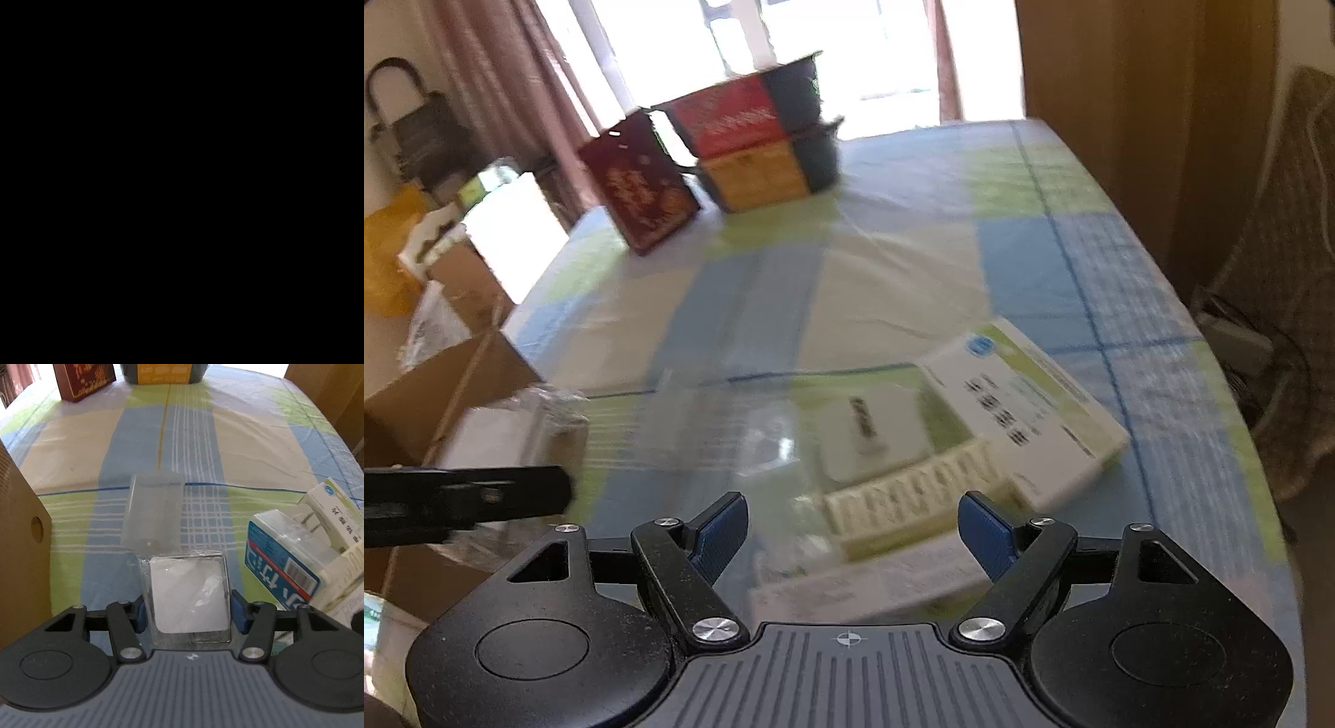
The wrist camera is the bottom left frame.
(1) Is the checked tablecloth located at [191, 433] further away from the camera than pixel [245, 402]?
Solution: No.
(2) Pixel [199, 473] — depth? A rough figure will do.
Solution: 22 centimetres.
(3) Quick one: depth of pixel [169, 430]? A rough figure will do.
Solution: Around 25 centimetres.
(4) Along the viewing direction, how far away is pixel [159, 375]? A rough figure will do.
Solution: Roughly 29 centimetres from the viewpoint.
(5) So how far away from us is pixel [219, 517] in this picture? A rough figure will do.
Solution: Around 20 centimetres.
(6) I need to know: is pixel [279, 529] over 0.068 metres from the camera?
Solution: Yes.
